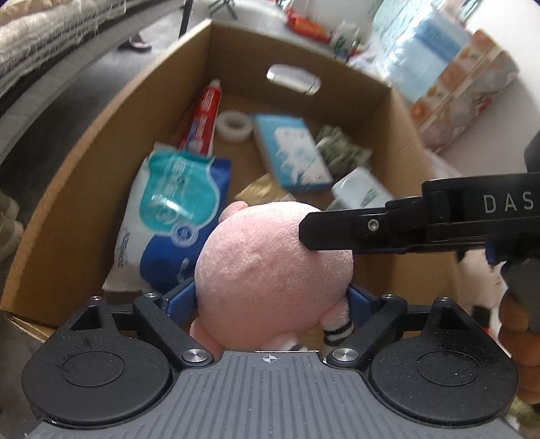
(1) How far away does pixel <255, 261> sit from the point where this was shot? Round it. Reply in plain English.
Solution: The range from the camera to pixel <255, 261> is 4in.
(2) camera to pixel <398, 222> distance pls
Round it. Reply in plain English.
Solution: Pixel <398, 222> sits 4in from the camera.
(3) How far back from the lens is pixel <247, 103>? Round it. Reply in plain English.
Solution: The range from the camera to pixel <247, 103> is 14in.
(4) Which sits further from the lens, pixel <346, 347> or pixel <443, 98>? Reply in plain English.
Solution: Of the two, pixel <443, 98> and pixel <346, 347>, the farther is pixel <443, 98>.
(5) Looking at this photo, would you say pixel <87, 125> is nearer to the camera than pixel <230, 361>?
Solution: no
